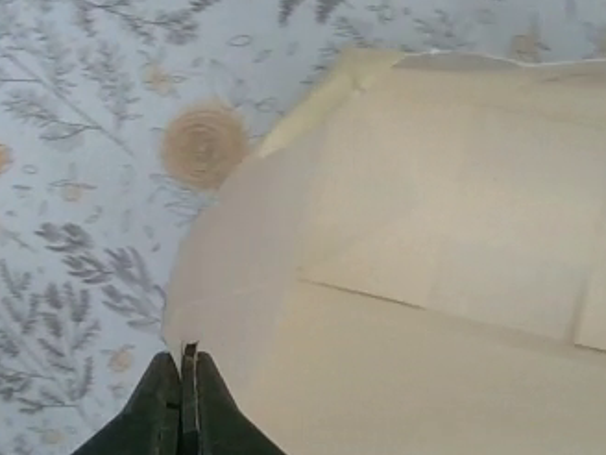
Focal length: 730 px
Prompt: How far away does the spot at pixel (48, 184) sit from the point where this was shot in cm?
Response: About 38.5 cm.

Prompt: Please tell me the depth of the spot at pixel (170, 124) as seen from the camera. Use cm.
Response: About 38.0 cm.

Prompt: Say how far the spot at pixel (457, 280) is from the spot at pixel (48, 184). Use cm.
Response: About 21.9 cm.

Prompt: Estimate how far the spot at pixel (383, 82) lies from the spot at pixel (363, 17) in the physical scene. Use cm.
Response: About 3.3 cm.

